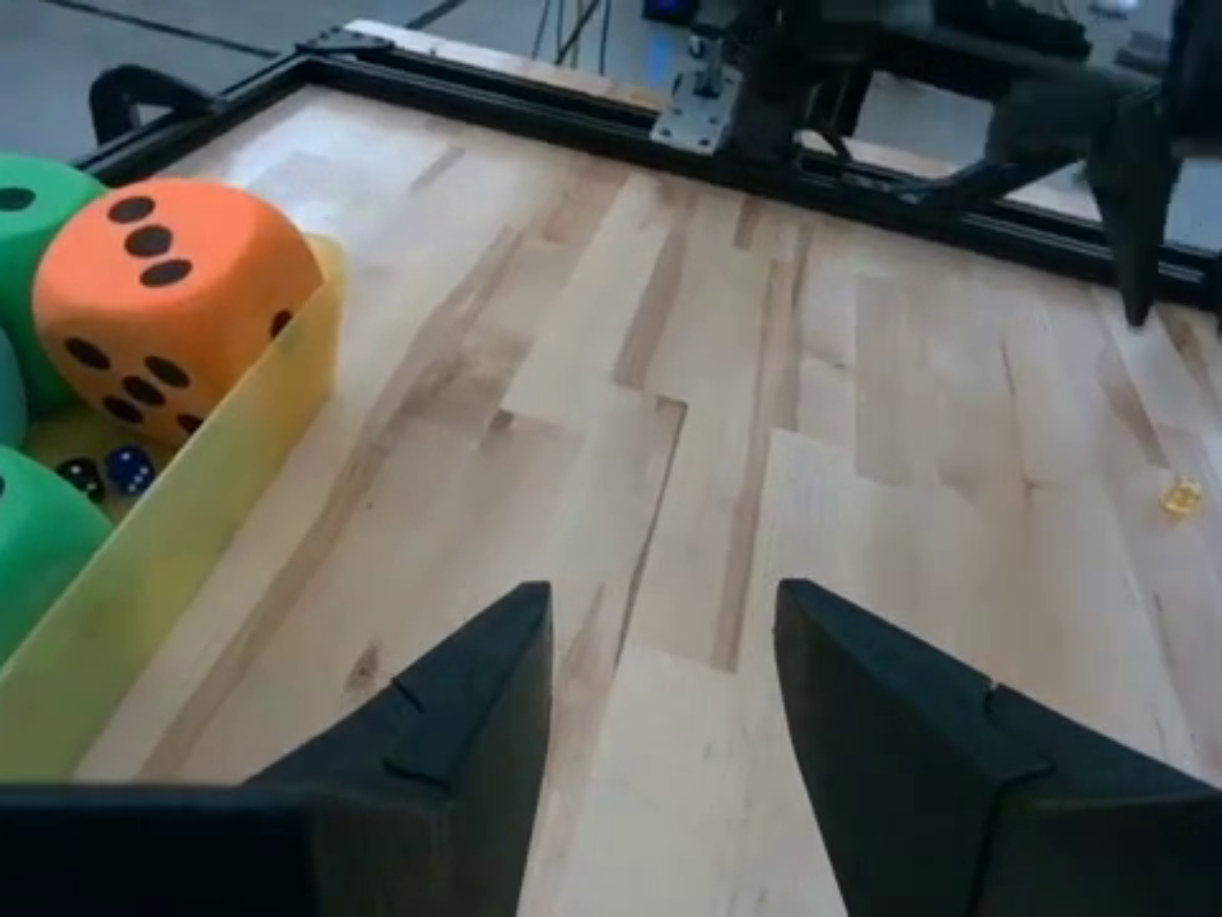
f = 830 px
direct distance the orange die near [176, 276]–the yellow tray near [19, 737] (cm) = 16.0
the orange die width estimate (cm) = 8.7
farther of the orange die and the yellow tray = orange die
